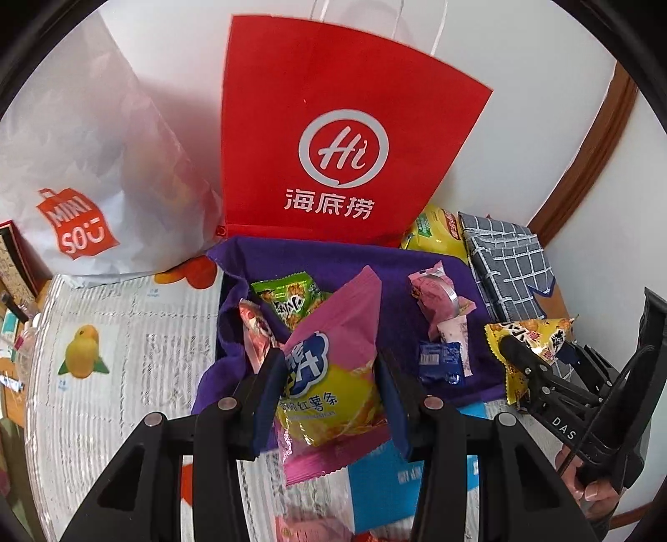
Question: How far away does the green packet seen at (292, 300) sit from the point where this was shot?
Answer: Approximately 0.229 metres.

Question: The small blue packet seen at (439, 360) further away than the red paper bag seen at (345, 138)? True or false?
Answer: true

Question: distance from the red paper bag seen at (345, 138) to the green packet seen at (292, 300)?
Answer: It comes to 0.155 metres.

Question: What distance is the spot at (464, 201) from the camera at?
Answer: Estimated at 0.430 metres.

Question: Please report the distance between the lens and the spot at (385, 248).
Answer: The depth is 0.322 metres.

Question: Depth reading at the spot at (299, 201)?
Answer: The camera is 0.256 metres from the spot at (299, 201).

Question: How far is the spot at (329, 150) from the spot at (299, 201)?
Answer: That's roughly 0.065 metres.

